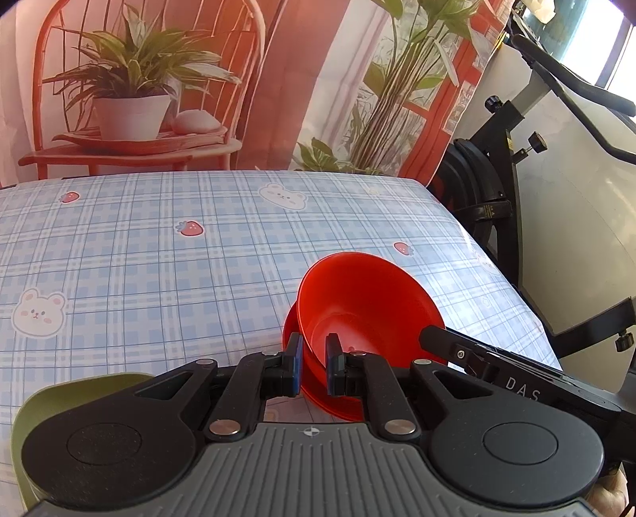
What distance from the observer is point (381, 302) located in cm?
21.5

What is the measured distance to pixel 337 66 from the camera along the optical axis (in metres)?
0.43

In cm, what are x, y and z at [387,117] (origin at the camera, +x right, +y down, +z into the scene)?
(15.1, -29.9, 55.0)

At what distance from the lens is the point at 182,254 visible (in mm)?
257

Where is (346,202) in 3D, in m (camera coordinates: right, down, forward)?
(0.044, -0.080, 0.395)

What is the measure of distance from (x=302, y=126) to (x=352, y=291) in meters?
0.41

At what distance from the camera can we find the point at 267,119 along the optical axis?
47.9 centimetres

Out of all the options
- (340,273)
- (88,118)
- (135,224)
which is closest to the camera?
(340,273)

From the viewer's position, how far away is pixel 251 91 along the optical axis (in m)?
0.42

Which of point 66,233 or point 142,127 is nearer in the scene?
point 66,233

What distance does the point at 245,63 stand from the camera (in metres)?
0.38

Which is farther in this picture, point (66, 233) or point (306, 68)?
point (306, 68)

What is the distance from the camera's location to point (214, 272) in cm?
25.5

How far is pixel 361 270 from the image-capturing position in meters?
0.21

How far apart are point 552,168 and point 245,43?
88.1cm

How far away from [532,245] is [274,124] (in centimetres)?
83.3

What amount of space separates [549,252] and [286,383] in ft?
3.11

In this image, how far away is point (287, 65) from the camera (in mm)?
405

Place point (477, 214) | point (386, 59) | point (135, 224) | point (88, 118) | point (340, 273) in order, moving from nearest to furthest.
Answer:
point (340, 273) < point (135, 224) < point (88, 118) < point (386, 59) < point (477, 214)

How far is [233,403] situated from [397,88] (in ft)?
1.97

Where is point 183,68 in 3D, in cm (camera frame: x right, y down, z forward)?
(-19.7, -28.9, 34.0)

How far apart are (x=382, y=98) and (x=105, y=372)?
60.5cm

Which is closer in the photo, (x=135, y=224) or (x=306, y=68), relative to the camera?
(x=135, y=224)
